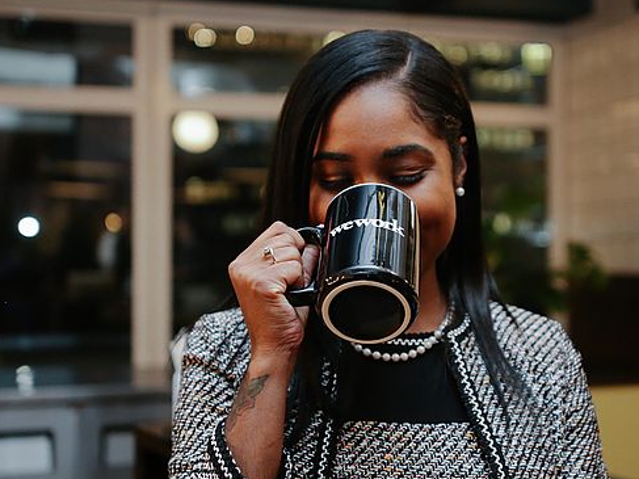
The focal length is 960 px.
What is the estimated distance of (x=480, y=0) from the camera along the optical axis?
3416 millimetres

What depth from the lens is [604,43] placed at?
3.58 metres

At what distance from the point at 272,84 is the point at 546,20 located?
3.58ft

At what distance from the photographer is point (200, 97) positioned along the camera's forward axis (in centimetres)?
350

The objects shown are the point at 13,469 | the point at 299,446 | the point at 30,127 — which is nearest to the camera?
the point at 299,446

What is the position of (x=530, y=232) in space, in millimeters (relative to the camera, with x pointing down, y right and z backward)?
(-26, 846, -3818)

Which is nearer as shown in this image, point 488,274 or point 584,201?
point 488,274

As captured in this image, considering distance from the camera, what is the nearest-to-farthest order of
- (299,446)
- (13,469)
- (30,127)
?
(299,446), (13,469), (30,127)

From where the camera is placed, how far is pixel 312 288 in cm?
77

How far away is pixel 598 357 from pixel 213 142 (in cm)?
166

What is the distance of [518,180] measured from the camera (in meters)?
3.78

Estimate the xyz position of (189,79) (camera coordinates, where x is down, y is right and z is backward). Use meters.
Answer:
(-0.58, -0.47, -3.52)

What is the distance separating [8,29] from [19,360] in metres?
1.13

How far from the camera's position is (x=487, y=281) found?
99 centimetres

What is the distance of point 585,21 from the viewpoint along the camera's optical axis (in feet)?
12.0

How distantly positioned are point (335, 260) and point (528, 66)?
3.25m

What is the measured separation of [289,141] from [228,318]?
0.18 metres

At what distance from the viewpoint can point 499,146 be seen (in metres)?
3.76

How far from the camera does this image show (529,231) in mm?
3813

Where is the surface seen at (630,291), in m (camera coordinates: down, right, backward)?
(0.19, 1.14, -3.46)

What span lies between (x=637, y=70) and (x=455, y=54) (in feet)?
2.21

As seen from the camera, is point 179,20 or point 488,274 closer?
point 488,274

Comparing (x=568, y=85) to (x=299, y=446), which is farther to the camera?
(x=568, y=85)
